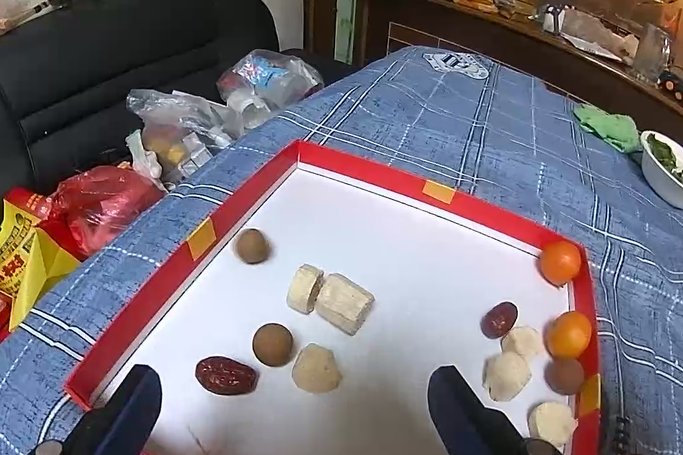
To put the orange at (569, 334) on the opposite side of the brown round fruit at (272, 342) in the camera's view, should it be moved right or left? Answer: Left
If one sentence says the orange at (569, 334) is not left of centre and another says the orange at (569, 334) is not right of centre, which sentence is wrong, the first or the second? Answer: The second
